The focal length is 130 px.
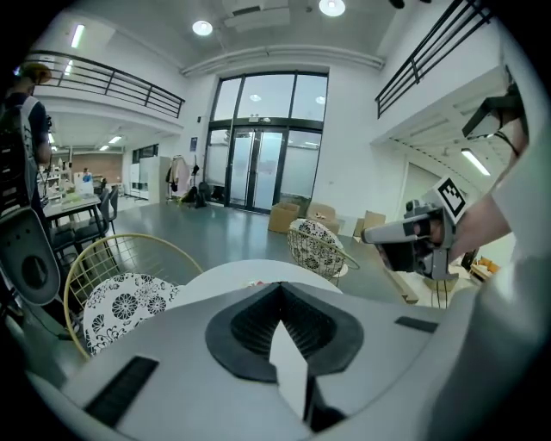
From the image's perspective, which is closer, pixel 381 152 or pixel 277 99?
pixel 381 152

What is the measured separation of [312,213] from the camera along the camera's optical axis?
2.52 metres

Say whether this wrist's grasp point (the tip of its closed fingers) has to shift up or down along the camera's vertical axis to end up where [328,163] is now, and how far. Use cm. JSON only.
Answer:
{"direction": "up", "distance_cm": 143.6}

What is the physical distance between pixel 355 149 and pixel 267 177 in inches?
95.03

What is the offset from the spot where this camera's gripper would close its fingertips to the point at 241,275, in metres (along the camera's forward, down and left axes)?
(0.293, 0.131, 0.128)

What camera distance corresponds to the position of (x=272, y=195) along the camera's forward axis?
12.002 ft

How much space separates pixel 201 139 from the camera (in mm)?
3264

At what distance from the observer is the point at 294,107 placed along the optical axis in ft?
9.56

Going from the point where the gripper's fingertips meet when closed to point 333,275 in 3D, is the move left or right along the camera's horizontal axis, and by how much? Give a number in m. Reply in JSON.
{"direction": "right", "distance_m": 0.313}

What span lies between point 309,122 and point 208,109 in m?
3.14

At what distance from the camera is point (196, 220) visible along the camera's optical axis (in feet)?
8.85

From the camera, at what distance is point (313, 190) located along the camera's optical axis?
10.364 feet

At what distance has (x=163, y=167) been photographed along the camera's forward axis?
332.2 centimetres

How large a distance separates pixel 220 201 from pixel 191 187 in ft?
3.24

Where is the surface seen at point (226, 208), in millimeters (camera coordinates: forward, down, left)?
(3747, -319, 1529)

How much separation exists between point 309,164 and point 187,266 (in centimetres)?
344.5

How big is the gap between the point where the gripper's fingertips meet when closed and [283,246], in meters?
2.16

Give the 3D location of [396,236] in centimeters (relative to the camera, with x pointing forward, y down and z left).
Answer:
(15.5, 2.6, -17.8)

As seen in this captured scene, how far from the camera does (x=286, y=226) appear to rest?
2584 mm

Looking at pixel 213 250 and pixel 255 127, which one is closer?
pixel 213 250

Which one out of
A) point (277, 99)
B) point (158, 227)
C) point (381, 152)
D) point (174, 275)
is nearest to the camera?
point (174, 275)

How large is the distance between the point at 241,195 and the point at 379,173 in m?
3.83

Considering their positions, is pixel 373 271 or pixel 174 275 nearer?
pixel 174 275

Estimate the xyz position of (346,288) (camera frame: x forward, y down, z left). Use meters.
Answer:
(1.386, 0.858, -0.846)

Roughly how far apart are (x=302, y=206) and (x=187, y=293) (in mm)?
3306

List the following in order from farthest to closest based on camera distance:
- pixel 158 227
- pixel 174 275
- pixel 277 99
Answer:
pixel 277 99, pixel 158 227, pixel 174 275

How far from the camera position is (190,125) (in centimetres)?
318.9
